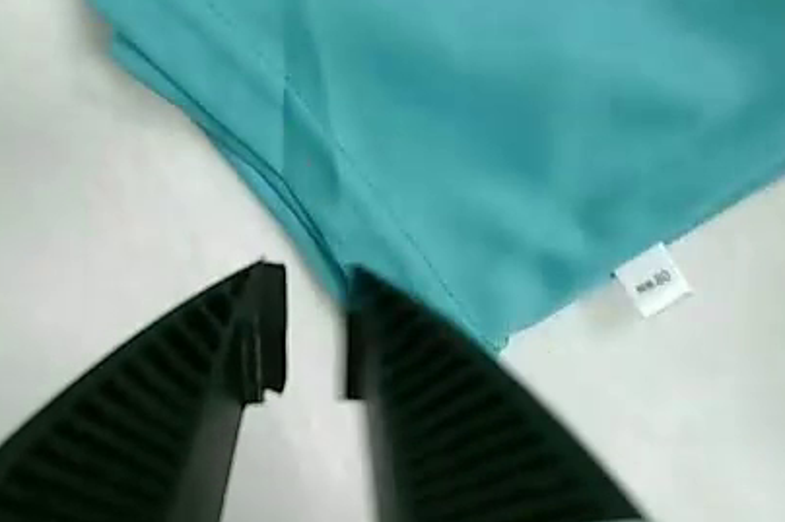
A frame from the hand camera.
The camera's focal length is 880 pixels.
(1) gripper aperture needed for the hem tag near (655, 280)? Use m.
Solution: I'd estimate 0.014 meters.
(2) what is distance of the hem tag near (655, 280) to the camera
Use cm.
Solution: The depth is 22.5 centimeters.
